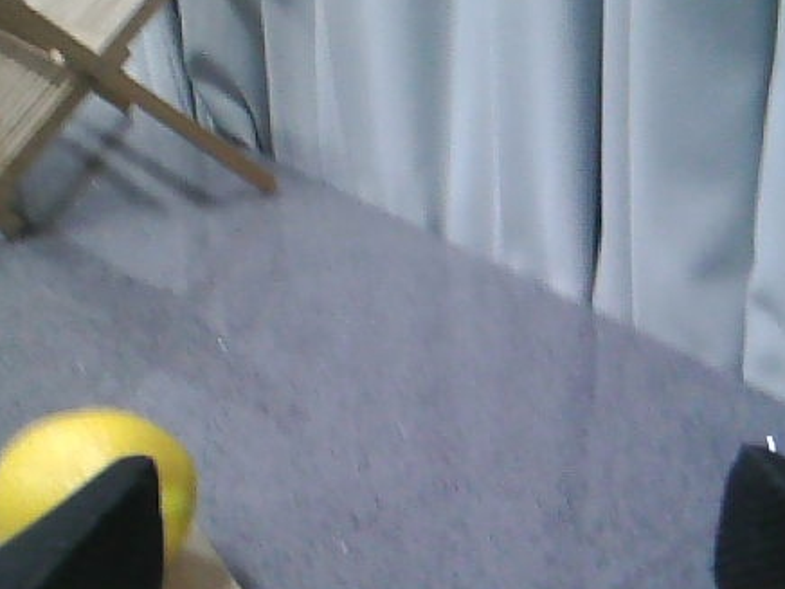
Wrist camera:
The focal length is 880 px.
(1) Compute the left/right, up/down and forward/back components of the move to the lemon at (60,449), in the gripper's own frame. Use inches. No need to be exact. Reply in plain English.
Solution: Using the gripper's own axes, the move from the fingertips to the lemon at (60,449) is 6 in left, 4 in down and 7 in forward.
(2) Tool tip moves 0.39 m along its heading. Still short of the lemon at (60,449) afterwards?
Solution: No.
